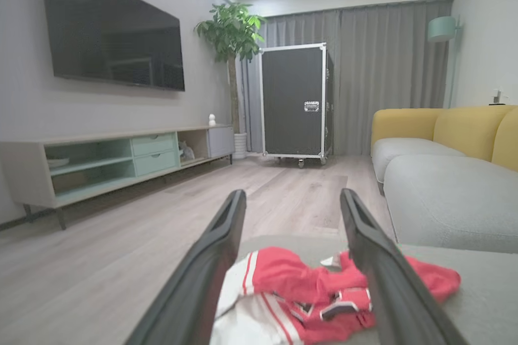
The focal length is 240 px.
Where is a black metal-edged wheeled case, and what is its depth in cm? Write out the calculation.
Location: (293, 101)
Endpoints: (292, 46), (297, 159)
Size in pixels = sqrt((297 - 292)^2 + (159 - 46)^2) = 113 px
Actual size: about 116.7 cm
Distance = focal length * actual size / size in pixels = 240 * 116.7 / 113 = 247.9 cm
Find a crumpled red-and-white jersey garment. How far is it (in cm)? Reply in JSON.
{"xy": [291, 280], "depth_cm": 28.2}
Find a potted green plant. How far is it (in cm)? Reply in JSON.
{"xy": [232, 28], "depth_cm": 283.6}
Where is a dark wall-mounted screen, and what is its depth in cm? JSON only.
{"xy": [113, 38], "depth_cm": 173.9}
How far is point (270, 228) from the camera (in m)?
1.328
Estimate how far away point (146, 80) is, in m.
2.046
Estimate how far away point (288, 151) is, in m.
2.724
